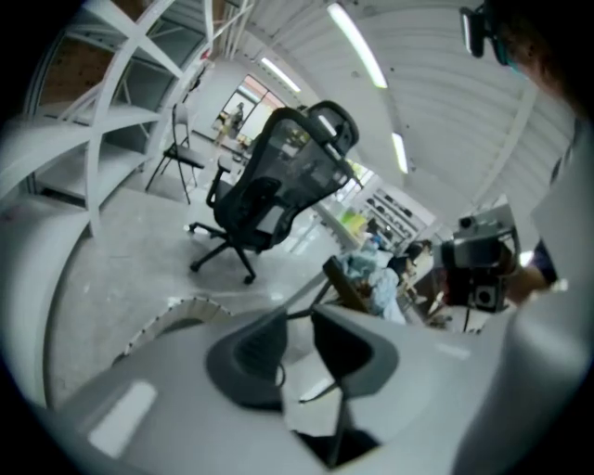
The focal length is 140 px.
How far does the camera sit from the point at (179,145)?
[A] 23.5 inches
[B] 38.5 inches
B

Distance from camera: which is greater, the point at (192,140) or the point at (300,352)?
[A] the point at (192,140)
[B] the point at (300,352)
A

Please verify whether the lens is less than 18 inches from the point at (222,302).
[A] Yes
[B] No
B

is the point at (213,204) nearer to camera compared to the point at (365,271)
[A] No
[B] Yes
A

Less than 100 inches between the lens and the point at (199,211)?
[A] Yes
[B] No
A

